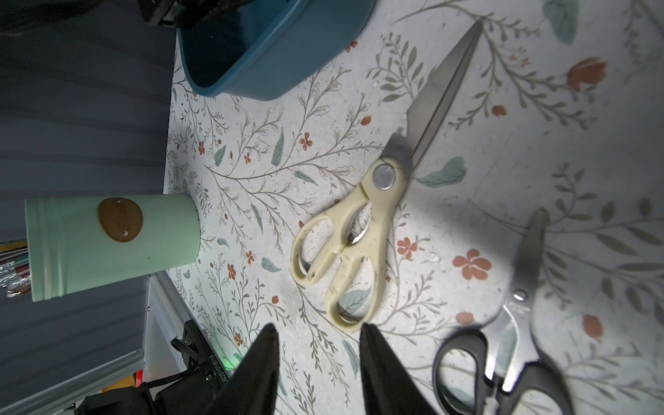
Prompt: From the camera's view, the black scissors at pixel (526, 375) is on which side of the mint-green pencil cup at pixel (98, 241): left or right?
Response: right

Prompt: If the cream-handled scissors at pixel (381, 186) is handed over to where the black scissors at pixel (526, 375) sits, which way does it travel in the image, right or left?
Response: right

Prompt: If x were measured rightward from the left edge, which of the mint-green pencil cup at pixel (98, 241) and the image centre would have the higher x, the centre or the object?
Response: the centre

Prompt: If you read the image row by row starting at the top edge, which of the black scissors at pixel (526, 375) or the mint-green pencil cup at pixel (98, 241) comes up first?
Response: the mint-green pencil cup

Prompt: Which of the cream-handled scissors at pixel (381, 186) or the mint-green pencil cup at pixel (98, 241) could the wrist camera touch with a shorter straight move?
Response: the cream-handled scissors

